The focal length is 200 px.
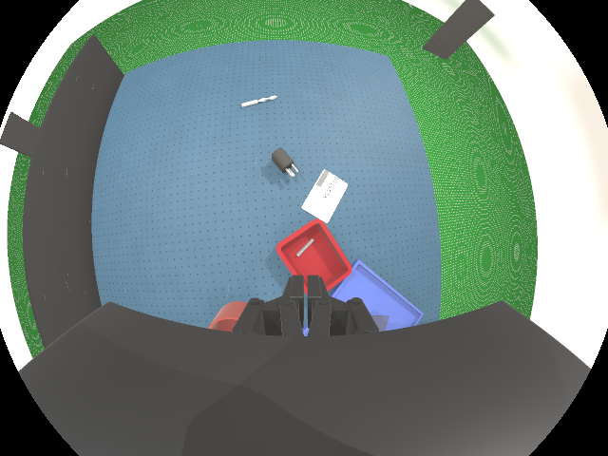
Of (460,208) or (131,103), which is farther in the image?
(460,208)

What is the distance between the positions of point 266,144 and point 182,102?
0.230 m

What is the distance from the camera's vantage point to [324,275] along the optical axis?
34.3 centimetres

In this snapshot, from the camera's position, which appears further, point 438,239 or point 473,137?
point 473,137

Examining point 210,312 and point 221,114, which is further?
point 221,114

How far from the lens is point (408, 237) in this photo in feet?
1.245

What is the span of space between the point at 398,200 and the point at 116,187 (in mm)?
604

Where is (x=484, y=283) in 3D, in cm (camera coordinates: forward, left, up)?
(139.8, -185.1, -57.1)

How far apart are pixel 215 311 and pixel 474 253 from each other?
80.84 inches

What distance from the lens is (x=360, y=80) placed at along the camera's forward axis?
388mm

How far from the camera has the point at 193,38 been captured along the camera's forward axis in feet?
3.444

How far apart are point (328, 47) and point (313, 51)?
56 millimetres

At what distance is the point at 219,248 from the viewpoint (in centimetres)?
31.9

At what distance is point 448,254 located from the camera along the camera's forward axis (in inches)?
51.39

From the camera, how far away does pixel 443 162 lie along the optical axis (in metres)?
1.350

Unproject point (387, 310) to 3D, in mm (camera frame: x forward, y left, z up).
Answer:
(360, -170, -168)

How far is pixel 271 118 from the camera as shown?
346 mm

